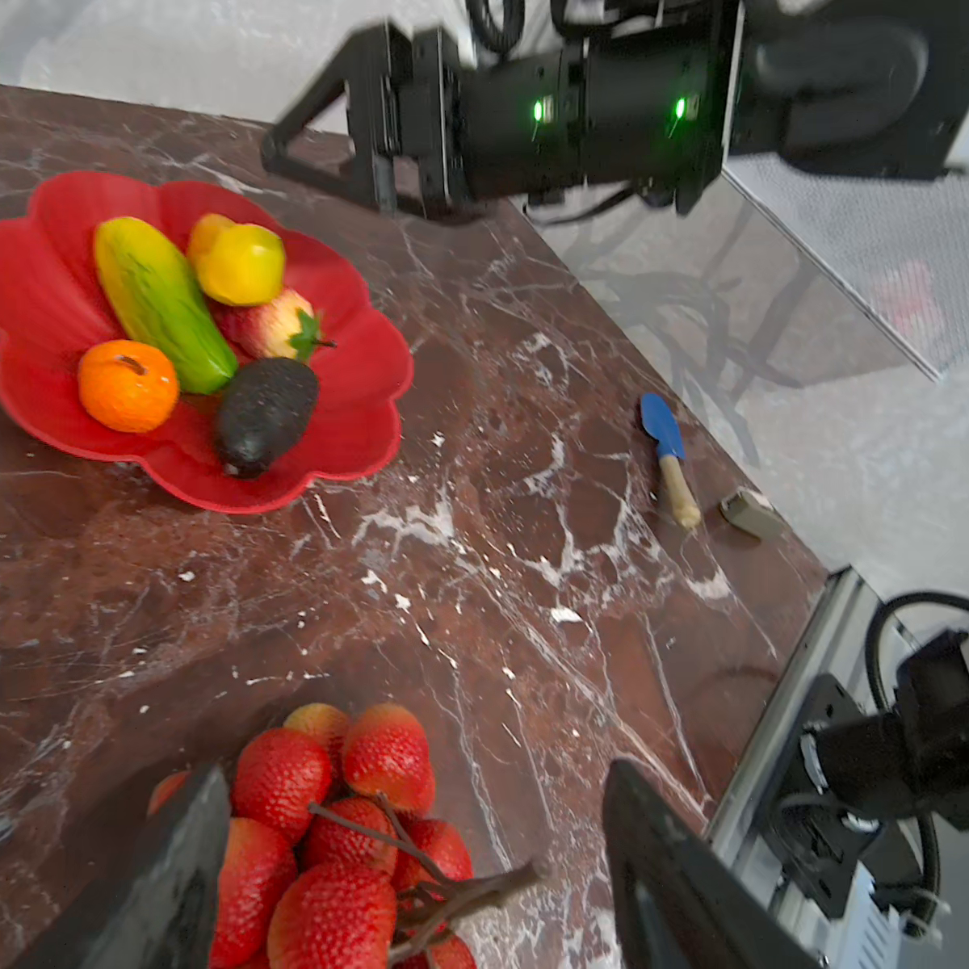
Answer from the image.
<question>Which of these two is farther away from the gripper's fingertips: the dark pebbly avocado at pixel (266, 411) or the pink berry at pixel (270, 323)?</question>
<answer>the pink berry</answer>
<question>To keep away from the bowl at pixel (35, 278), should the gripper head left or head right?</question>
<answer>right</answer>
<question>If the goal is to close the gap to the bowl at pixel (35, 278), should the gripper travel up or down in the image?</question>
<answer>up</answer>
